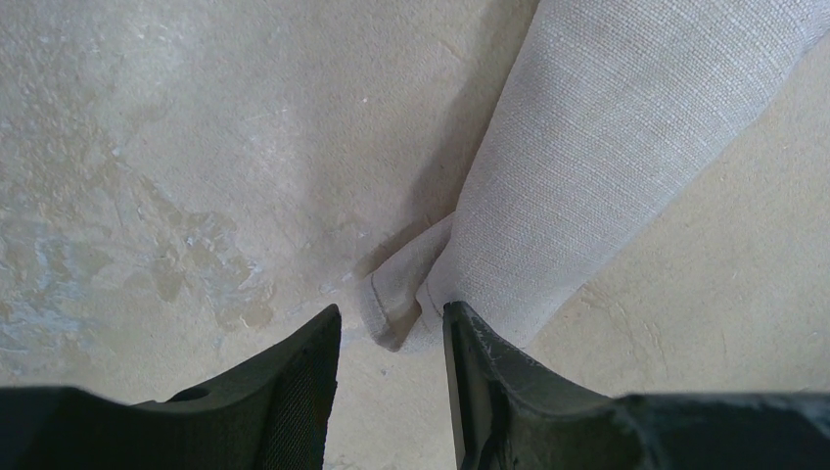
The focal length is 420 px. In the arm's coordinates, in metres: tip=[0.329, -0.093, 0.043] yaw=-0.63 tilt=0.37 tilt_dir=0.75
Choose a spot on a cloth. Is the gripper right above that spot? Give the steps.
Cloth: pixel (644, 78)
Spot straight below the gripper: (398, 285)
Error right in the picture ≈ 0.070 m
Error up in the picture ≈ 0.077 m
Picture right, in the arm's axes = (cos(yaw), sin(yaw)) = (cos(-0.63), sin(-0.63)) = (0.808, -0.589)
Picture up, in the arm's axes = (-sin(yaw), cos(yaw)) = (0.589, 0.808)
Move = error right · picture right + error up · picture up = 0.070 · (0.808, -0.589) + 0.077 · (0.589, 0.808) = (0.102, 0.021) m
Target = tip + move = (0.329, -0.093) + (0.102, 0.021) = (0.431, -0.072) m
Distance to move = √(0.102² + 0.021²) = 0.104 m
Lined up (within 0.02 m)? 0.104 ≥ 0.02, so no
